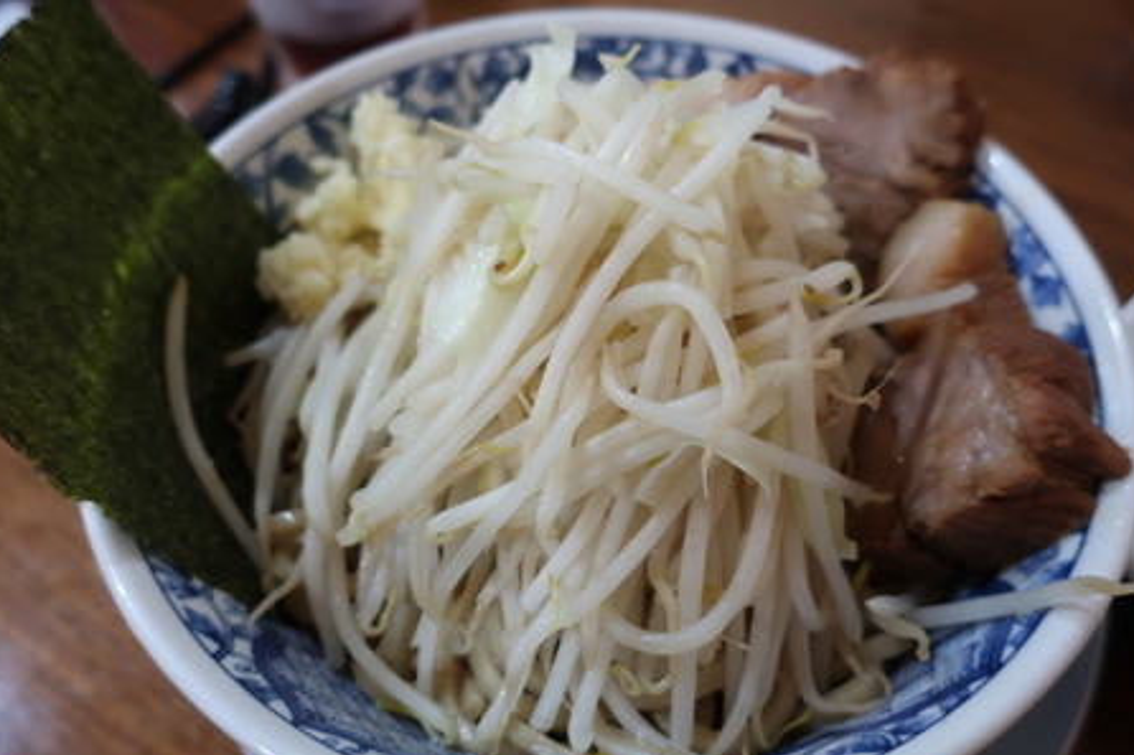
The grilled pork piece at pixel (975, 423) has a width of 5 cm.
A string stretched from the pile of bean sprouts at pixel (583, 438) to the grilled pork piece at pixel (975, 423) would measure 8 cm.
